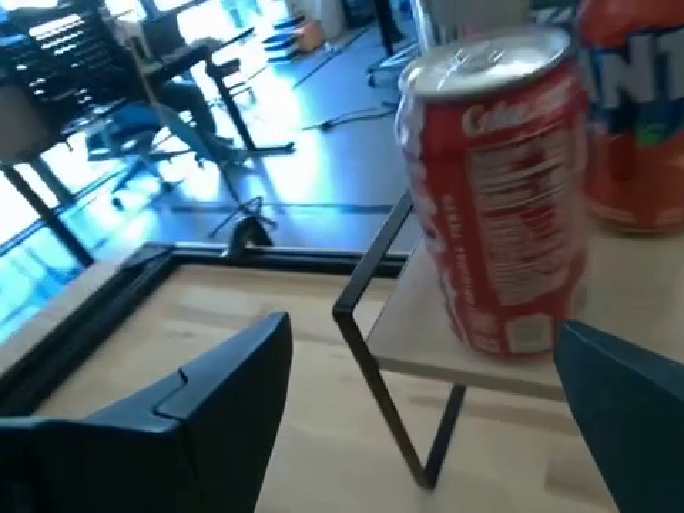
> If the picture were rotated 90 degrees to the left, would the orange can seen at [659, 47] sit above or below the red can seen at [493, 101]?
Above.
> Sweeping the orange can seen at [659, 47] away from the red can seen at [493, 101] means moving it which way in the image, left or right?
Right.
